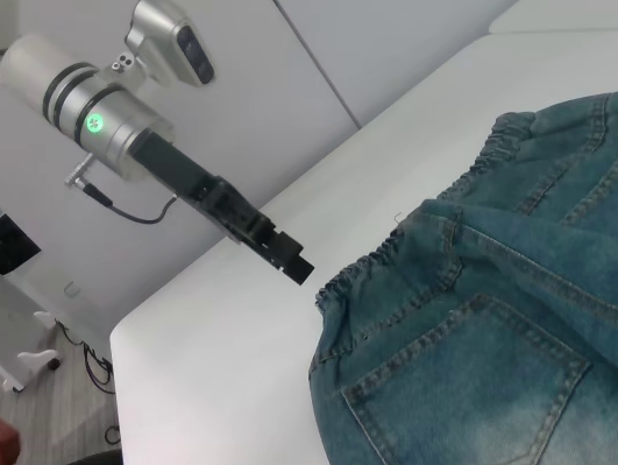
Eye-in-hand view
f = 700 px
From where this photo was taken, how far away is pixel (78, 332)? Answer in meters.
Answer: Estimated at 1.673 meters.
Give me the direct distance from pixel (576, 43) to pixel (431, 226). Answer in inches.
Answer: roughly 11.7 inches
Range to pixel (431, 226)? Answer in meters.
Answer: It's 0.552 meters away.
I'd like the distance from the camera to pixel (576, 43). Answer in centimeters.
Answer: Depth: 70.6 centimeters.
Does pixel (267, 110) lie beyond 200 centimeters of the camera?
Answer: No.
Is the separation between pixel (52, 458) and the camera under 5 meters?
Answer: Yes.
